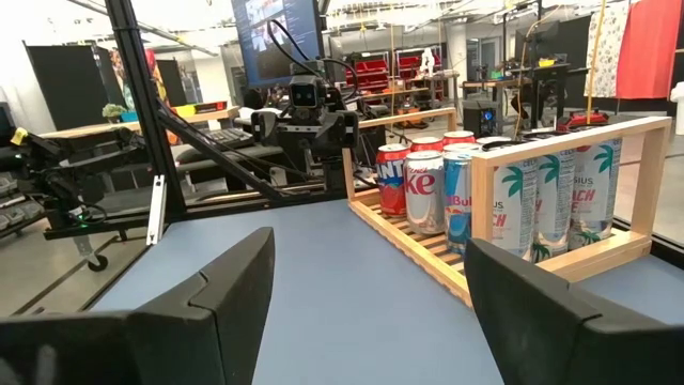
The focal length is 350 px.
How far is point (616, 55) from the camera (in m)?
5.098
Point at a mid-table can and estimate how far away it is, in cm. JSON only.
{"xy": [596, 166], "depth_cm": 38.9}
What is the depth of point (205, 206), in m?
0.783
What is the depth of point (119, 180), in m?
3.185
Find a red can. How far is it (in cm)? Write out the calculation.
Location: (392, 153)
Edge pixels: (389, 215), (394, 144)
Apparent size = √((394 − 389)² + (215 − 144)²) = 71 px
True size ≈ 12.6 cm
Distance from the camera = focal length × true size / apparent size = 350 × 12.6 / 71 = 62.1 cm
